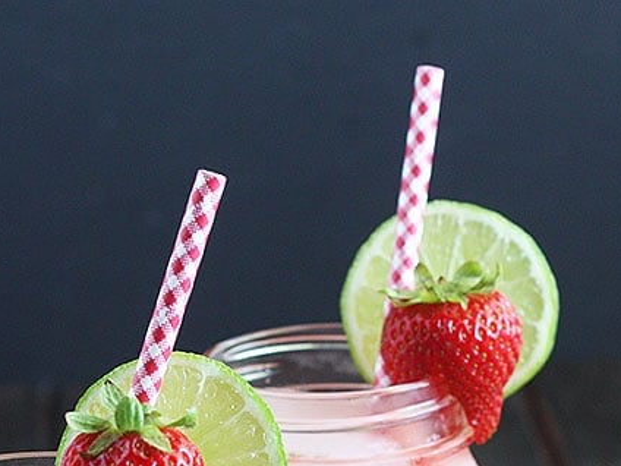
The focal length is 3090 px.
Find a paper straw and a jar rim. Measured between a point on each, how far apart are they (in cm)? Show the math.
Paper straw: pixel (413, 182), depth ≈ 79.8 cm
Jar rim: pixel (337, 389), depth ≈ 85.8 cm
Offset across the image ≈ 5.1 cm
Depth offset = 85.8 - 79.8 = 6.0 cm
Total distance = sqrt(offset across the image^2 + depth offset^2) = sqrt(5.1^2 + 6.0^2) = 7.9 cm
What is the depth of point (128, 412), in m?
0.69
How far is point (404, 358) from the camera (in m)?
0.81
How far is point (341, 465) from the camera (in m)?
0.82
